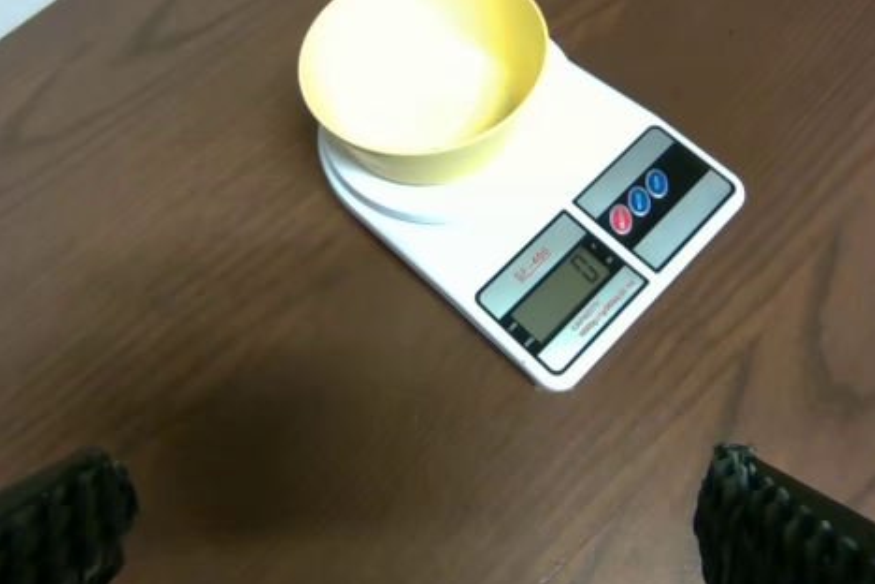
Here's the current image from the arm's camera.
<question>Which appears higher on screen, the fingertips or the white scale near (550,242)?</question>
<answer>The white scale near (550,242) is higher in the photo.</answer>
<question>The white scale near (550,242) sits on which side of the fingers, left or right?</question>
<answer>Right, judging by the image.</answer>
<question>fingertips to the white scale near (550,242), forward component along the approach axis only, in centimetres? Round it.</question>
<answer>The white scale near (550,242): 21 cm.</answer>
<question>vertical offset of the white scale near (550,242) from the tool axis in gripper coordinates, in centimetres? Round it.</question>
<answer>Go 5 cm down.</answer>
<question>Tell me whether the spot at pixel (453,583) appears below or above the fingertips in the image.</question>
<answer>In the image, the spot at pixel (453,583) is below the fingertips.</answer>
